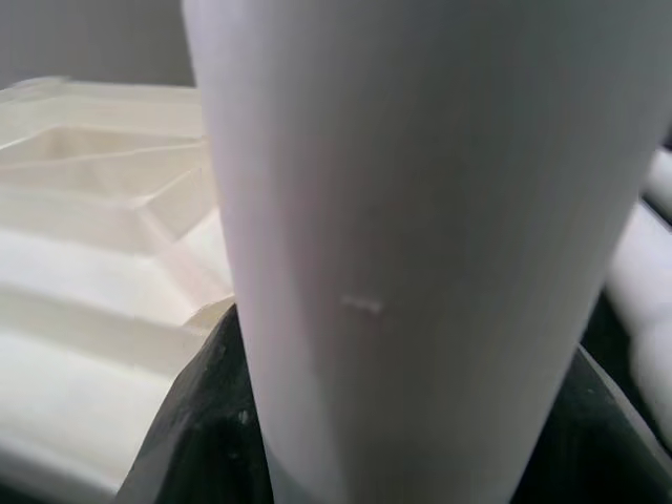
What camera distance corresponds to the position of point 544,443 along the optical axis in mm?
61

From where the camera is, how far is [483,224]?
0.157 ft

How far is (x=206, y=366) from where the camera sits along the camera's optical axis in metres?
0.063

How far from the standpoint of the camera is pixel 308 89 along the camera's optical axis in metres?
0.045

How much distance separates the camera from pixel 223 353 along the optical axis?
64 mm

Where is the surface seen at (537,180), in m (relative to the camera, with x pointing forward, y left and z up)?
(0.046, -0.022, 0.007)

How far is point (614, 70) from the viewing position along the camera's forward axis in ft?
0.139

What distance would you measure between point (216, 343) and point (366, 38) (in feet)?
0.159

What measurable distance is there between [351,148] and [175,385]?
46 mm

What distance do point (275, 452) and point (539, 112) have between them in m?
0.055

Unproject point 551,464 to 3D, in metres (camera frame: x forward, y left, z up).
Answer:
(0.060, -0.031, -0.032)

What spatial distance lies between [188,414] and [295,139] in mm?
39

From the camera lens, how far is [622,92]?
1.73 inches

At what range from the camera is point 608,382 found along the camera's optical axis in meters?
0.062

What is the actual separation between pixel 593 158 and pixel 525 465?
0.146ft

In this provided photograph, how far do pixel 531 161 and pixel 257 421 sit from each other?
0.161ft

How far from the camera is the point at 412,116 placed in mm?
43

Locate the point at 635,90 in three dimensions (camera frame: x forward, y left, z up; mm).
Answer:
(44, -31, 16)
